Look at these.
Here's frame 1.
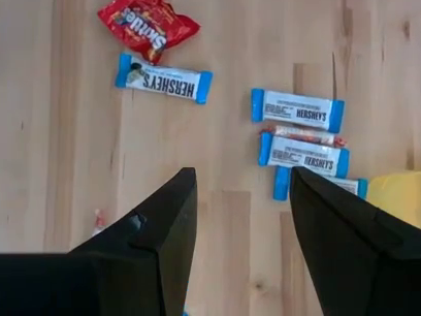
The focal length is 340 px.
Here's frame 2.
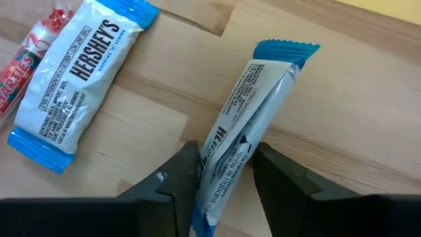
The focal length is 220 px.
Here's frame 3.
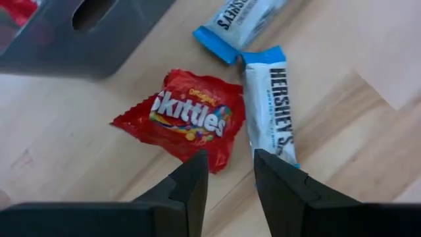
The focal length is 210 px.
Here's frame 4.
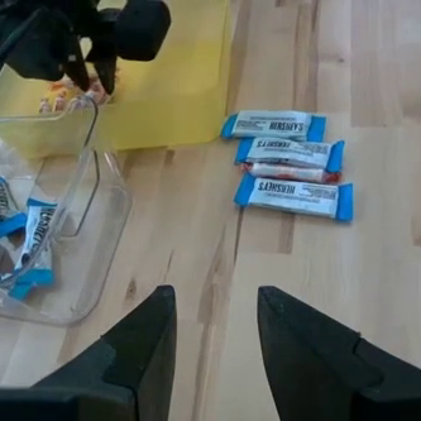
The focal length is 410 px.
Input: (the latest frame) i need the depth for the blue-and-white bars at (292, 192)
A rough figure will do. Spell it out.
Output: thirteen inches
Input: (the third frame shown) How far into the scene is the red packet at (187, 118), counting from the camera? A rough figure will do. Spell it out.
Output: five inches
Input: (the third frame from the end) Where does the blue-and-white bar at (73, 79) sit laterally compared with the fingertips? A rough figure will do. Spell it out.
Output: left three inches
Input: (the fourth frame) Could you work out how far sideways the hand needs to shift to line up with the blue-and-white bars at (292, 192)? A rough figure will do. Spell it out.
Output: right three inches
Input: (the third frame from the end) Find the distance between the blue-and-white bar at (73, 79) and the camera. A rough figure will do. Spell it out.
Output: four inches
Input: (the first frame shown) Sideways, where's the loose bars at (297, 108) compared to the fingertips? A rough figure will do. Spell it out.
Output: right three inches
